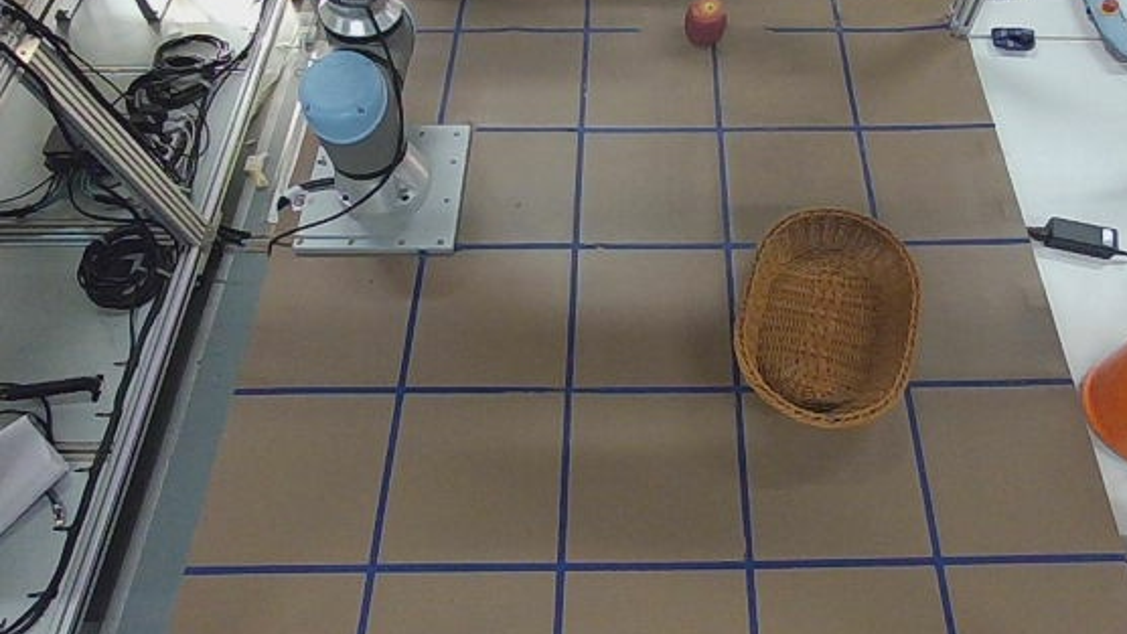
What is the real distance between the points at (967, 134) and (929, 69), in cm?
15.7
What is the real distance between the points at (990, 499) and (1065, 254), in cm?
50.4
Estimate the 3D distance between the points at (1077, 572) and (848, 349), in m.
0.390
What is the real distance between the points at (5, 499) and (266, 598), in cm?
111.7
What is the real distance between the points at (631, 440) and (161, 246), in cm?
156.6
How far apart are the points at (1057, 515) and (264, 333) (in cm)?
113.5
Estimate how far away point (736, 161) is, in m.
1.263
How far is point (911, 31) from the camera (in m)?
1.411
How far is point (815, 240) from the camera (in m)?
1.153
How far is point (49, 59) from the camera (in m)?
1.471
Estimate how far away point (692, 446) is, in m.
1.025
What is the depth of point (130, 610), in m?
1.675
